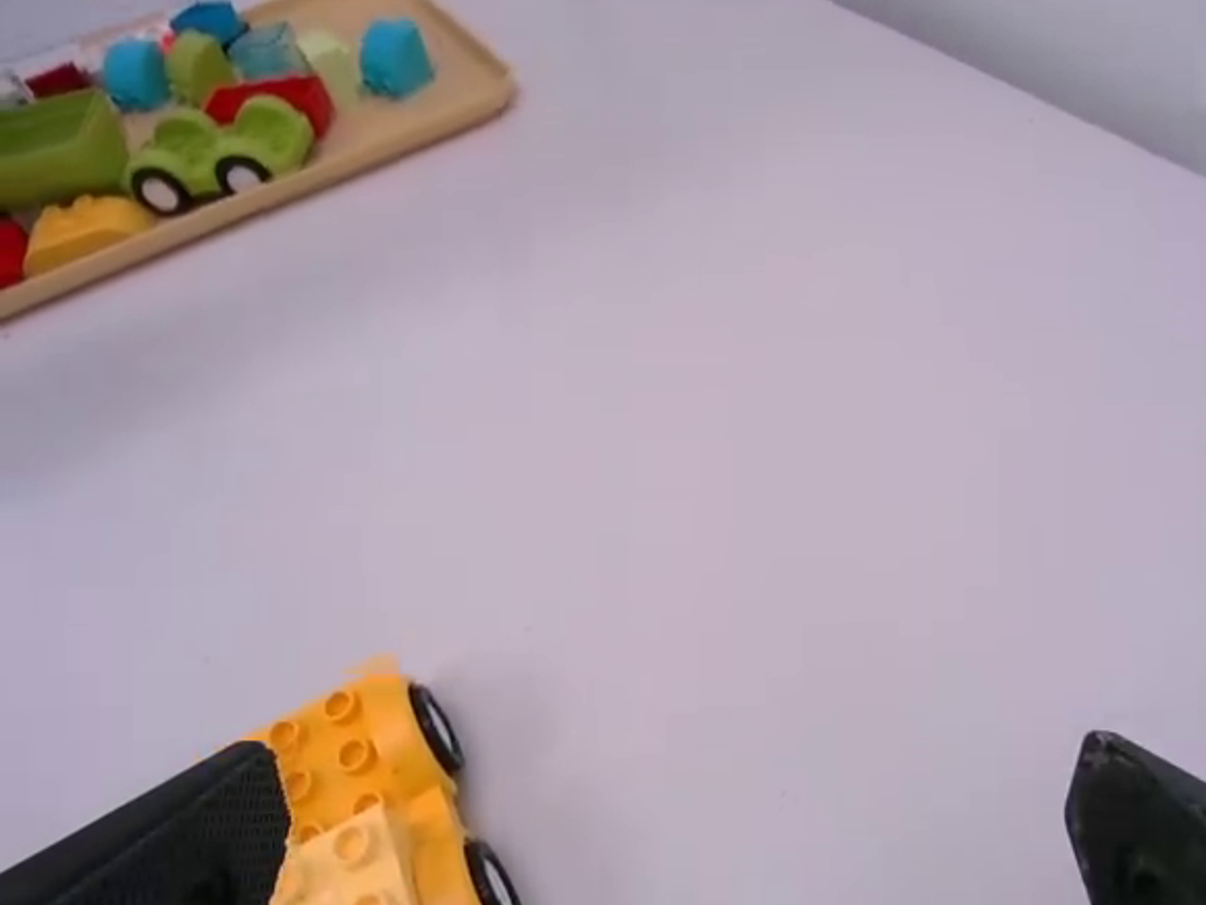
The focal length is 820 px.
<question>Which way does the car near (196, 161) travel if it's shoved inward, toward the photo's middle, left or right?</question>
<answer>right</answer>
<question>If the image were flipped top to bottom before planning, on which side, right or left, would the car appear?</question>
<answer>left</answer>
